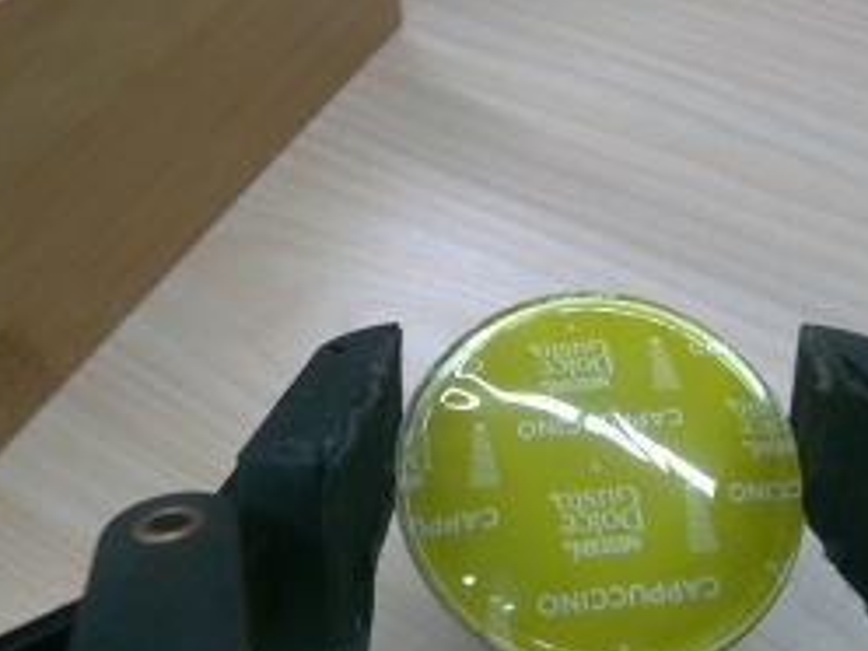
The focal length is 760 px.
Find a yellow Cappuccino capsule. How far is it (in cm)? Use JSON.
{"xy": [600, 516], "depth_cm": 8.4}
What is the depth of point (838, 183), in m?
0.21
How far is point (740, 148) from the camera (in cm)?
21.2
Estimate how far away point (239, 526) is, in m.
0.07
